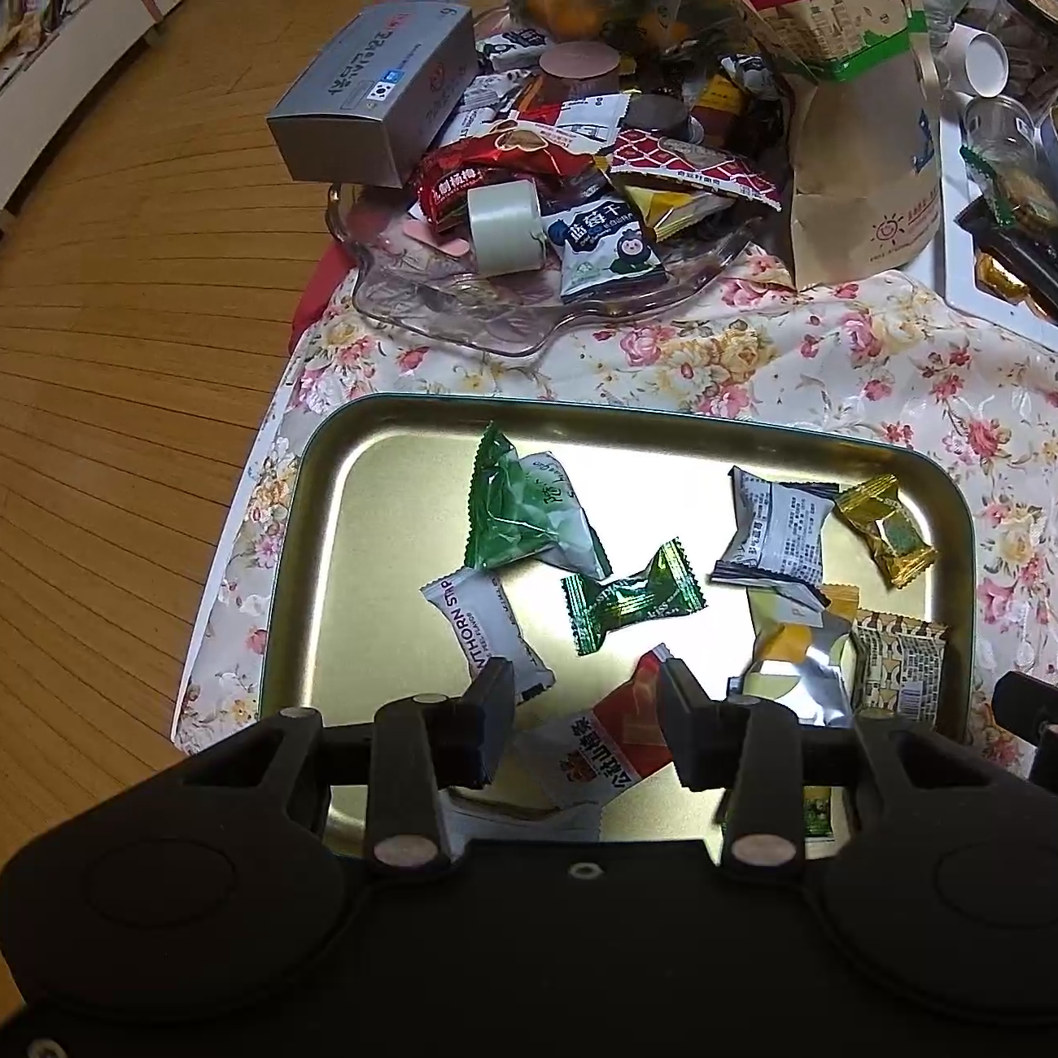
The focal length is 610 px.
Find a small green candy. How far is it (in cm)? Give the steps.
Location: (631, 596)
Opposite edges: (570, 618), (693, 572)
Size in the image = sqrt((693 - 570)^2 + (618 - 572)^2) = 131 px
Physical size: about 5.6 cm
Distance from the camera = focal length * physical size / size in the image = 610 * 5.6 / 131 = 26.1 cm
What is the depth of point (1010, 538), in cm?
26.0
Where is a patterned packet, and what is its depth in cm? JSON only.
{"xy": [898, 664], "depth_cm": 23.4}
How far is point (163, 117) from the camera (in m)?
0.83
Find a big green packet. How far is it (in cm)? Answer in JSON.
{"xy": [519, 508], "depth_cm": 24.5}
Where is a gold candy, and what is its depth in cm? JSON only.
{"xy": [887, 530], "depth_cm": 25.2}
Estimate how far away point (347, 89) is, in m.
0.24
